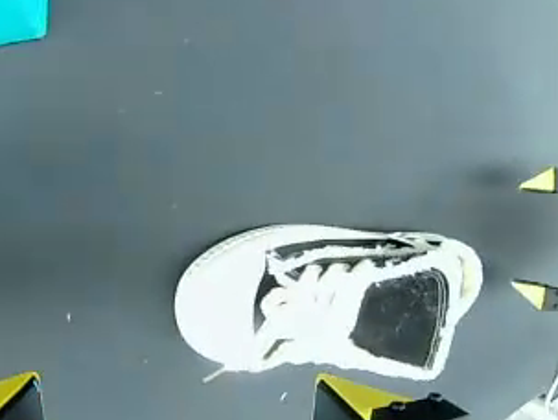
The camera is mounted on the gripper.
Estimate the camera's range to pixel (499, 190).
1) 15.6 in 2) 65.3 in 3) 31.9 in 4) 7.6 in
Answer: 1
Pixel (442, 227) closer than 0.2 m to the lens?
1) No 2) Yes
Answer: 1
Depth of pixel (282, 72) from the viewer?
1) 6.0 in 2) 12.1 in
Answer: 2
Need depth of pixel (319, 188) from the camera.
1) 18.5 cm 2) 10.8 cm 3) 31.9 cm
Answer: 3
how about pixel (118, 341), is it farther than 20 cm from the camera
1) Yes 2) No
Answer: 1
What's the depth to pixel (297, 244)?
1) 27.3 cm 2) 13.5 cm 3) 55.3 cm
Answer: 1
